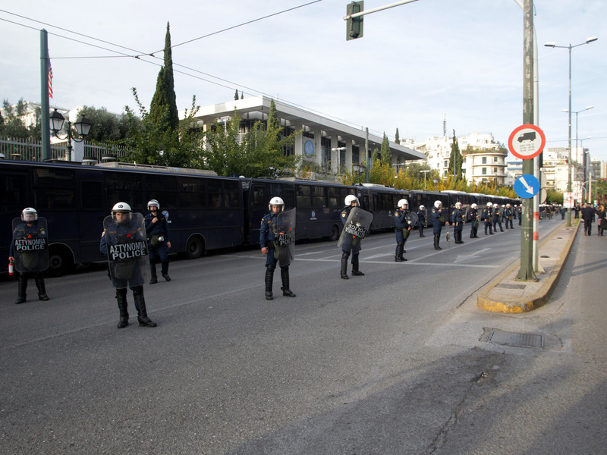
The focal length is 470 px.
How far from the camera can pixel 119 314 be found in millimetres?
7050

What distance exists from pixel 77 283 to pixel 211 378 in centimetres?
771

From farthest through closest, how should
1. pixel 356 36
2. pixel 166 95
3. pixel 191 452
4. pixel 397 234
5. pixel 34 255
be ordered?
pixel 166 95 > pixel 397 234 > pixel 356 36 > pixel 34 255 > pixel 191 452

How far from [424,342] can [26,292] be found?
807 cm

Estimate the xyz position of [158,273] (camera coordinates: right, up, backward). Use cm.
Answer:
(-376, -119, -1226)

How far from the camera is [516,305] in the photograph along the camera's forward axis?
6.82 meters

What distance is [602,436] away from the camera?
319 centimetres

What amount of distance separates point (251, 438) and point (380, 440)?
876 millimetres

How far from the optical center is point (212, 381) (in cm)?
427

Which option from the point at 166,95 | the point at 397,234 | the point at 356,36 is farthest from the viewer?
the point at 166,95

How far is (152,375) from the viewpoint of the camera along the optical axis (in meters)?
4.44

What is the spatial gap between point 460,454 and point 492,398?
103 cm

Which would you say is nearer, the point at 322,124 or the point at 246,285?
the point at 246,285

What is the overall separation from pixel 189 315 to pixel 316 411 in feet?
12.5

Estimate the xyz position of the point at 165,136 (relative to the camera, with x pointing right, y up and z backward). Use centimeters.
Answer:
(-618, 410, -2115)

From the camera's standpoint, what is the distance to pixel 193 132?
25182 mm

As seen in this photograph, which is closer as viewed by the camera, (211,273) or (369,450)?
(369,450)

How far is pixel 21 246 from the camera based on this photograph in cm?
832

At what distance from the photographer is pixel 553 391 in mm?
3984

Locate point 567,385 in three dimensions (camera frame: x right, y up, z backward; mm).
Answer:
(2320, -1392, -4115)

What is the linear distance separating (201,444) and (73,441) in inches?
34.8

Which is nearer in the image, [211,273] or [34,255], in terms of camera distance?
[34,255]

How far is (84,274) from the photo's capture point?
1251cm
